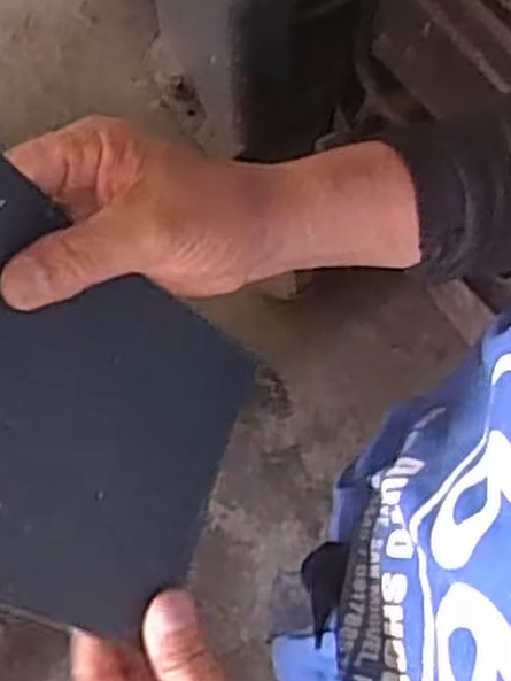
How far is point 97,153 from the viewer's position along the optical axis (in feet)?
1.13

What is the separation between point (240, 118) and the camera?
1.55 metres

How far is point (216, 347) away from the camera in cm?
41.6

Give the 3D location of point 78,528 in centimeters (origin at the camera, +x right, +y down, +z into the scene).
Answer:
(-7.0, 7.4, 37.2)

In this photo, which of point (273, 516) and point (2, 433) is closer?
point (2, 433)

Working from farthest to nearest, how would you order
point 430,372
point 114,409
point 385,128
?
point 430,372 → point 385,128 → point 114,409

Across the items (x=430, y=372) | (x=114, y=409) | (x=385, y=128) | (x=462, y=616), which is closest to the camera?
(x=462, y=616)

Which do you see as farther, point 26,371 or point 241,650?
point 241,650

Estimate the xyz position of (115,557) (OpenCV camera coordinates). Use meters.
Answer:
(-0.057, 0.088, 0.385)

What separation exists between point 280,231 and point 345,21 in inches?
44.14

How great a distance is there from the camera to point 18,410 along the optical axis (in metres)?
0.35

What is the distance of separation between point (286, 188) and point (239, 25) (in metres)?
1.08

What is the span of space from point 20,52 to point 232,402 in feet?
5.03

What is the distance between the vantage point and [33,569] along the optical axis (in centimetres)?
35.7

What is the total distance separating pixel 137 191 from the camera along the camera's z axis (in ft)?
1.12

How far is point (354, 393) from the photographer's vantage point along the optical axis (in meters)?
1.51

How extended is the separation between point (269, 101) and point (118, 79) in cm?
40.0

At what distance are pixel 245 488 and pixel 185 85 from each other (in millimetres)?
724

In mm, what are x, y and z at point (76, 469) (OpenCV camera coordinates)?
(-71, 50, 371)

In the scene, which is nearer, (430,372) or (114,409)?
(114,409)

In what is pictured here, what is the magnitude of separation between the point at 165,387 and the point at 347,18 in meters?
1.13

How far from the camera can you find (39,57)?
68.95 inches

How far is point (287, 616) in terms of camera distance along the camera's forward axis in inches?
20.41
